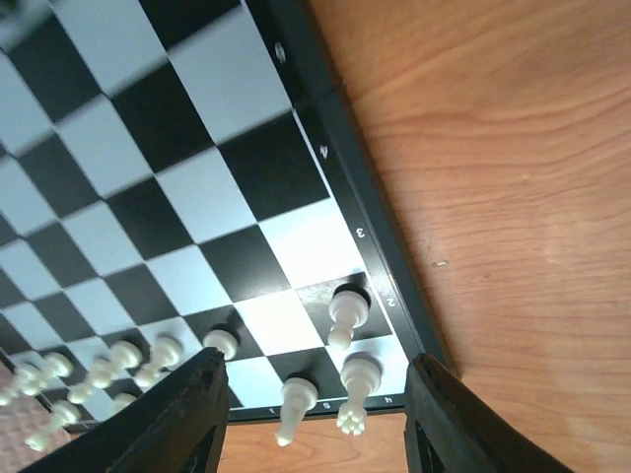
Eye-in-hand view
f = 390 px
The spot at [111, 118] is at a depth of 14.4 centimeters.
From the lens, the spot at [509, 245] is about 14.3 centimeters away.
The spot at [183, 383] has a depth from the camera of 6.9 centimeters.
Along the camera's viewing axis, the spot at [197, 443] is 7.7 centimeters out.
Looking at the spot at [20, 249] and the spot at [92, 437], what sits nearer the lens is the spot at [92, 437].
The spot at [212, 236] sits 15.7 centimeters from the camera.
